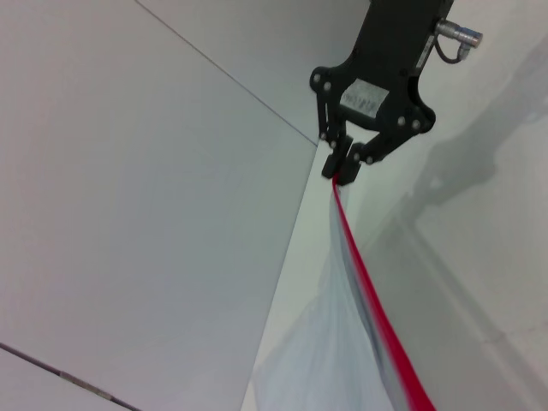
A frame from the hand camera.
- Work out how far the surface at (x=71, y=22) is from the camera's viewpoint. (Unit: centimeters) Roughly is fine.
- 54cm.
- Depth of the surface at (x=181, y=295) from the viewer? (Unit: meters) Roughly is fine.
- 0.49m.
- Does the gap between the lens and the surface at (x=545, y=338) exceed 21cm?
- Yes.
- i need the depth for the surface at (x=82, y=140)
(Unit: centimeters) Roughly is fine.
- 49cm.
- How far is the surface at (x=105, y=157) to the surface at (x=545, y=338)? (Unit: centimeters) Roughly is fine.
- 39cm.
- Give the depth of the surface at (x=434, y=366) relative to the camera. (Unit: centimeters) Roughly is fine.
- 34cm.
